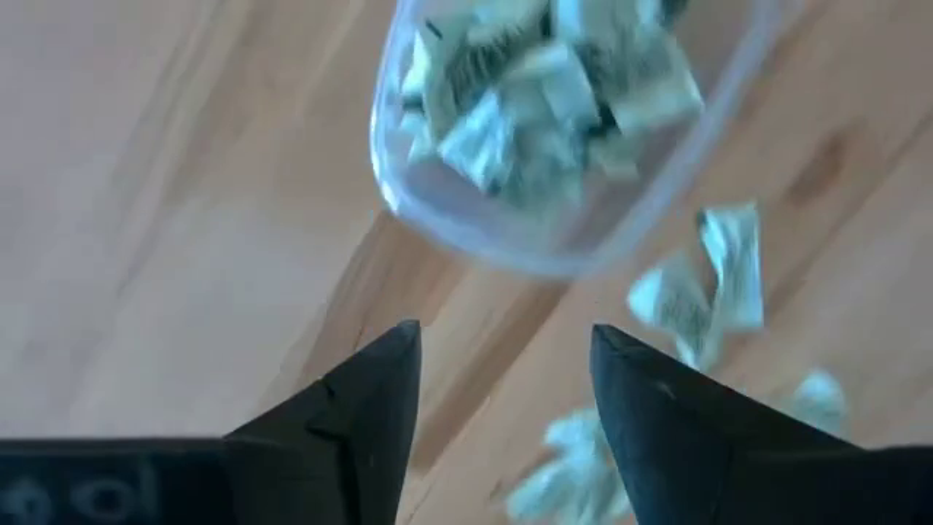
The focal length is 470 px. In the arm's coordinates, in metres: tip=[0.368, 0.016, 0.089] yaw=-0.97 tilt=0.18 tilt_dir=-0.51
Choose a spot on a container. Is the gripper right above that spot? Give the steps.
Container: pixel (594, 228)
Where the gripper would land: (460, 257)
Offset right in the picture ≈ 0.058 m
Offset up in the picture ≈ 0.010 m
Picture right, in the arm's axes = (cos(yaw), sin(yaw)) = (cos(-0.97), sin(-0.97)) = (0.565, -0.825)
Picture up, in the arm's axes = (-sin(yaw), cos(yaw)) = (0.825, 0.565)
Move = offset right × picture right + offset up × picture up = 0.058 × (0.565, -0.825) + 0.010 × (0.825, 0.565) = (0.041, -0.042) m
Target = tip + move = (0.368, 0.016) + (0.041, -0.042) = (0.409, -0.026) m
Length of the move = √(0.041² + (-0.042)²) = 0.059 m
Lined up (within 0.02 m)? 0.059 ≥ 0.02, so no
